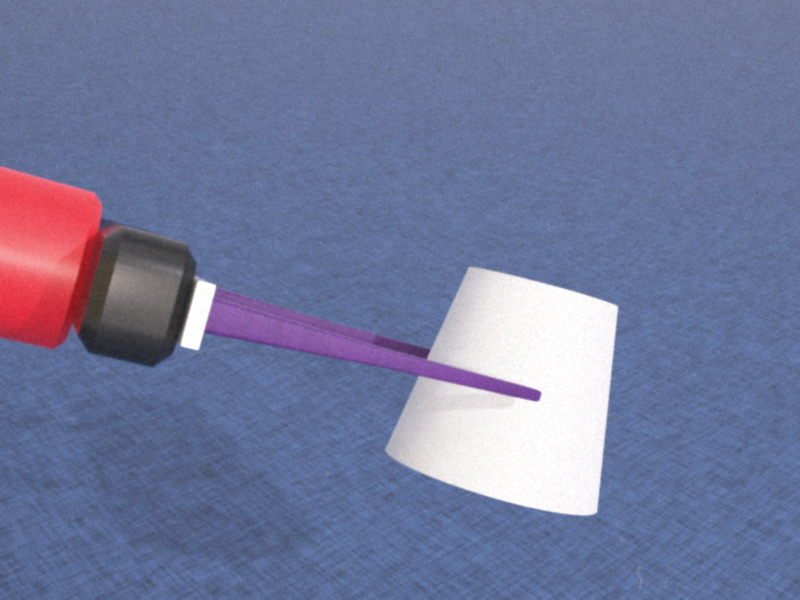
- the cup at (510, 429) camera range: 38.0 cm
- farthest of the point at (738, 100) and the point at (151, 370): the point at (738, 100)
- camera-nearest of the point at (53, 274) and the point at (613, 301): the point at (53, 274)
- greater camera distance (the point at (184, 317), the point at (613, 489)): the point at (613, 489)
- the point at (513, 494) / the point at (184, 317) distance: 13.8 cm
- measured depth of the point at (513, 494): 37.6 cm
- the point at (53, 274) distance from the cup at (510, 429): 16.6 cm
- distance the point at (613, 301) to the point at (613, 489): 27.7 cm
